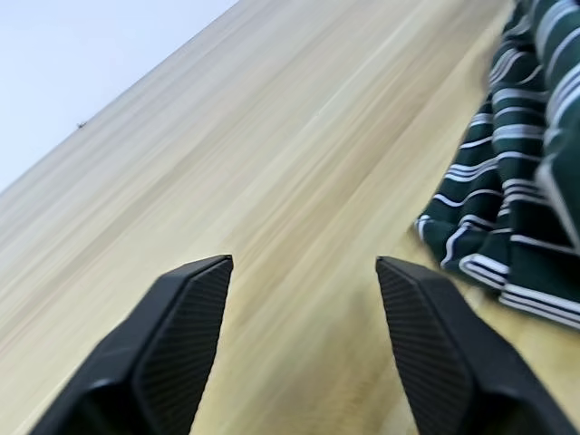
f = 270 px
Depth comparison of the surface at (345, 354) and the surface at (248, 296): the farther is the surface at (248, 296).
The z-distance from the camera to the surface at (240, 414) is 124 mm.
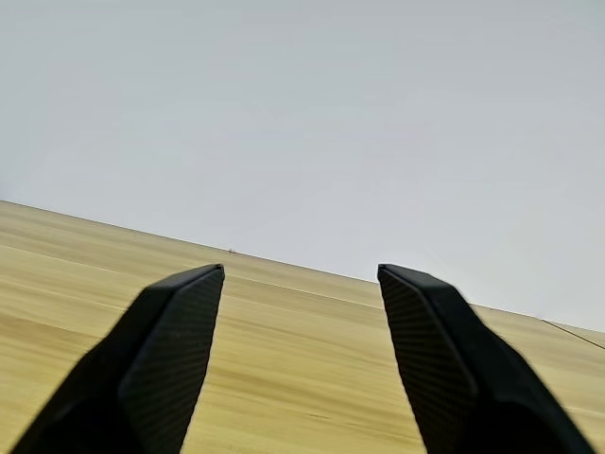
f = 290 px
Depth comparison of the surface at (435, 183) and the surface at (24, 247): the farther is the surface at (435, 183).
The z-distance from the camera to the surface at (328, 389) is 279 mm.
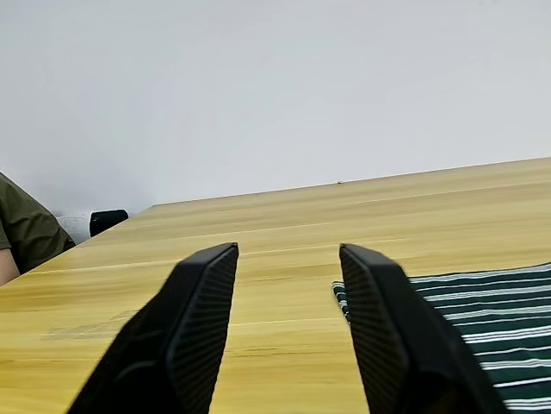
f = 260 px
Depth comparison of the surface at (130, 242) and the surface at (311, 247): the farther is the surface at (130, 242).
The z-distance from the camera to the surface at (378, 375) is 64 mm.
